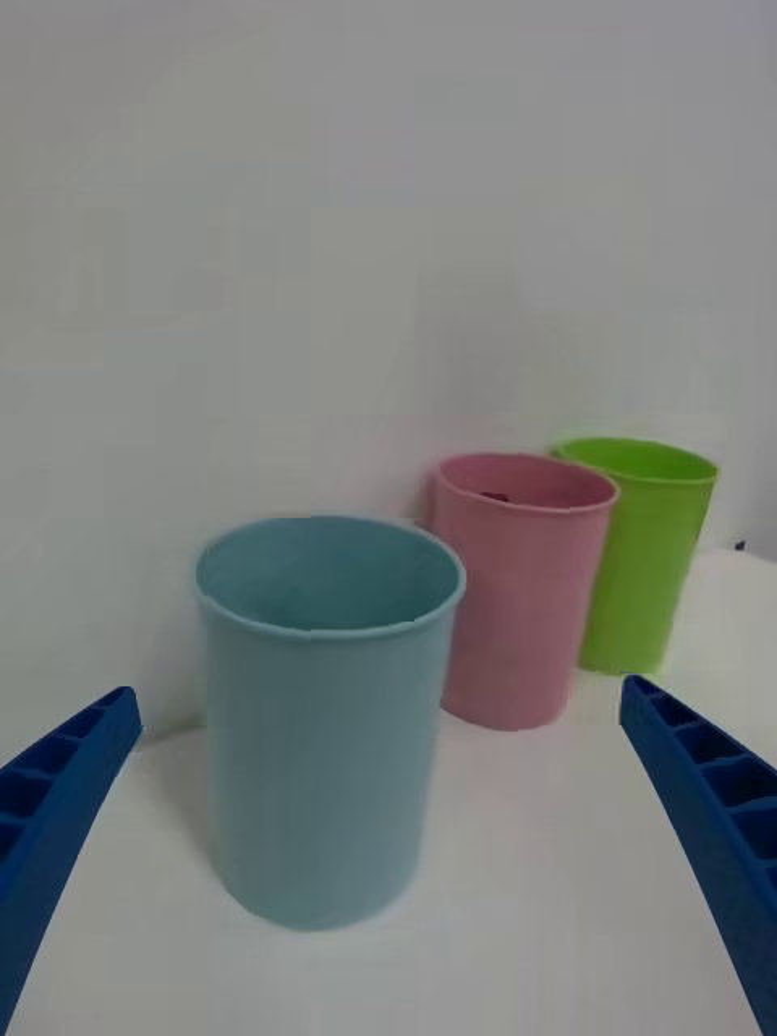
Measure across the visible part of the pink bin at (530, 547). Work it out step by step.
True size ≈ 26.1 cm
Edges: (467, 718), (533, 455)
Size in the image = √((533 − 467)² + (718 − 455)²) = 271 px
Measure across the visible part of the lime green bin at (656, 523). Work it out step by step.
True size ≈ 24.2 cm
Edges: (633, 440), (660, 659)
Size in the image = √((660 − 633)² + (659 − 440)²) = 221 px
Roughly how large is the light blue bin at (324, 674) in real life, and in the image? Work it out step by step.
True size ≈ 26.1 cm
Edges: (330, 517), (330, 926)
Size in the image = 926 − 517 = 409 px
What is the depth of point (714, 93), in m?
0.647
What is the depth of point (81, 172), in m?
0.383
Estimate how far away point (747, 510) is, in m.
0.967
